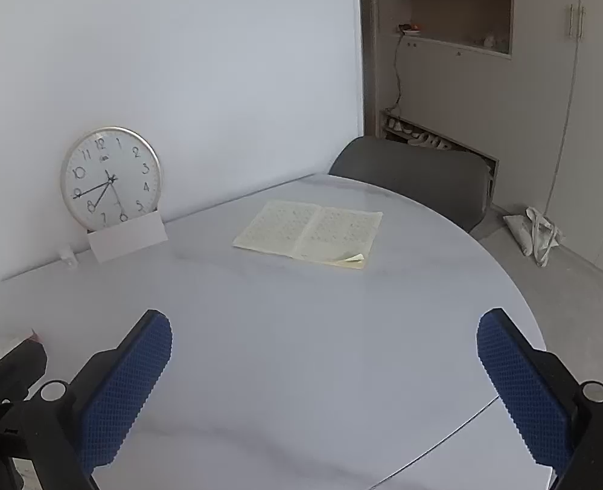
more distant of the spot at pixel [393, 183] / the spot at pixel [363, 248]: The spot at pixel [393, 183]
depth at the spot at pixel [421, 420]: 18 inches
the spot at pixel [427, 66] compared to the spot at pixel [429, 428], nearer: The spot at pixel [429, 428]
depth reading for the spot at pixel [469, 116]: 80 inches
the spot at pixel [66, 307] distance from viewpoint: 28 inches
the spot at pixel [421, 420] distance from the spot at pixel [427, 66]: 91 inches
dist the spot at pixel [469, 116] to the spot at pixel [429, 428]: 82 inches
